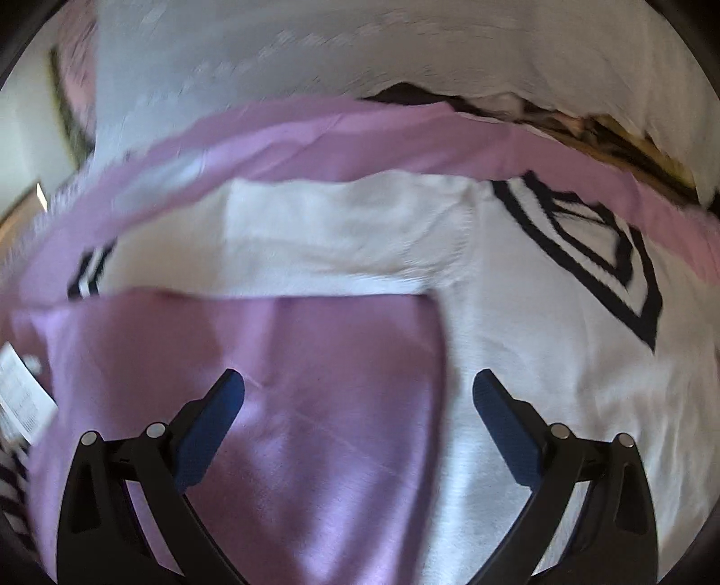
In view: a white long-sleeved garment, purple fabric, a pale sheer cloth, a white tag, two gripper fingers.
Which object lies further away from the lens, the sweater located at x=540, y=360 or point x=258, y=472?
sweater located at x=540, y=360
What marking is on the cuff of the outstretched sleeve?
The cuff has dark stripes separated by a white band.
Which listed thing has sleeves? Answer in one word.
Garment
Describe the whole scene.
A white long-sleeved garment with dark trim lies on purple fabric, with one sleeve stretched out to the left. A pale, sheer cloth hangs behind it, and a white tag is at the left edge. Two dark gripper fingers with blue inner pads reach in from the bottom.
